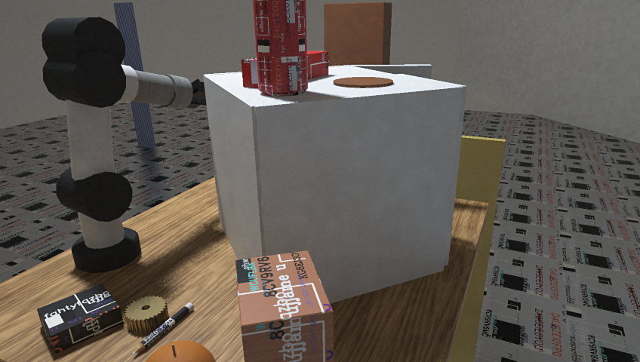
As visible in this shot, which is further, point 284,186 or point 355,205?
point 355,205

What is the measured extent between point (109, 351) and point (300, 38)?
45.6 cm

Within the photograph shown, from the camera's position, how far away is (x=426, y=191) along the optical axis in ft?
2.033

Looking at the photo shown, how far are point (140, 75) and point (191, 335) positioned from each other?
42.3cm

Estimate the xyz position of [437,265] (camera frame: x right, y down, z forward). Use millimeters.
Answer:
(187, 135, 680)

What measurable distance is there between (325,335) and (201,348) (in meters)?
0.176

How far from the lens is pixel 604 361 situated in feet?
4.331

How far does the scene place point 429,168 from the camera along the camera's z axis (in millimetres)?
609

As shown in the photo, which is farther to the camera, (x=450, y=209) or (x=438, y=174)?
(x=450, y=209)

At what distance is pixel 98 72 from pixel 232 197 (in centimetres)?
26.5

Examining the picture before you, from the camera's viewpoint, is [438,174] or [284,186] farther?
[438,174]

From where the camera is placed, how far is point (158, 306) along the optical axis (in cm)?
58.2

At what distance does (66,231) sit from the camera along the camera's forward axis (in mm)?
2204

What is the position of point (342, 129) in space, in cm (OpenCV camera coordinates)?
(2.8, -6.4, 53.1)

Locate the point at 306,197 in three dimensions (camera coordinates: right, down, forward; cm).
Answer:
(-1.8, 2.2, 54.2)

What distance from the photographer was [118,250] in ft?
2.307

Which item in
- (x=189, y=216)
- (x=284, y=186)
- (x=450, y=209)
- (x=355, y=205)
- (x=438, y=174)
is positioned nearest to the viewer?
(x=284, y=186)

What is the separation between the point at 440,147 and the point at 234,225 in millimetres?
352

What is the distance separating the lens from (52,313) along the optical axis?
0.561 metres

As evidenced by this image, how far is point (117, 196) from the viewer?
27.16 inches

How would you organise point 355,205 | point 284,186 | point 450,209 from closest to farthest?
1. point 284,186
2. point 355,205
3. point 450,209

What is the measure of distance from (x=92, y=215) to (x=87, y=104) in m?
0.170

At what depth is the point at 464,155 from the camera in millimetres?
1054
